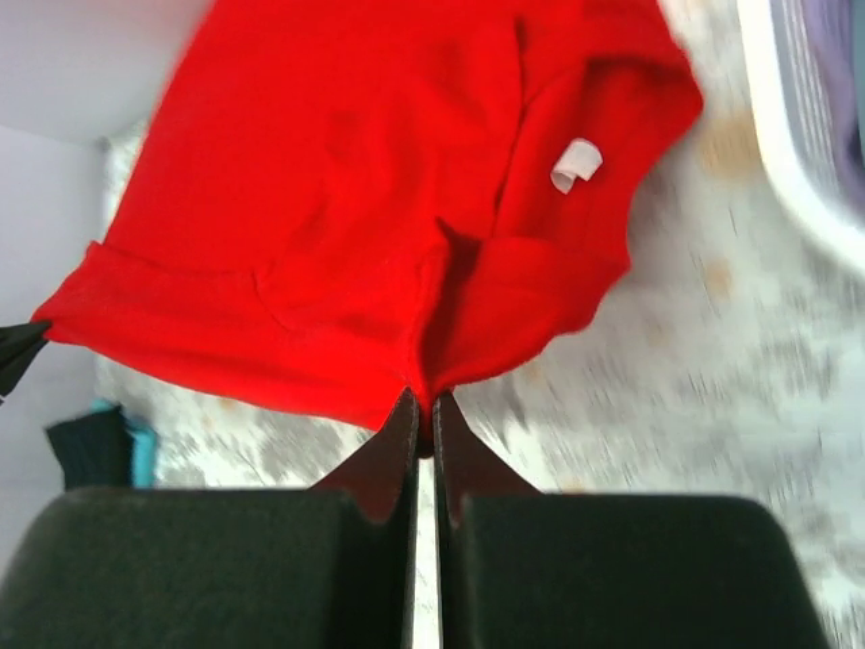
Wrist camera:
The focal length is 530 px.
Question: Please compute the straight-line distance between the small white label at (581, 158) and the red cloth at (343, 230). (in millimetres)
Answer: 159 millimetres

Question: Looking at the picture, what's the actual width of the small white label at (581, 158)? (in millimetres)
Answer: 17 millimetres

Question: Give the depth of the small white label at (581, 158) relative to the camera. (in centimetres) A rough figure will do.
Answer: 26 centimetres

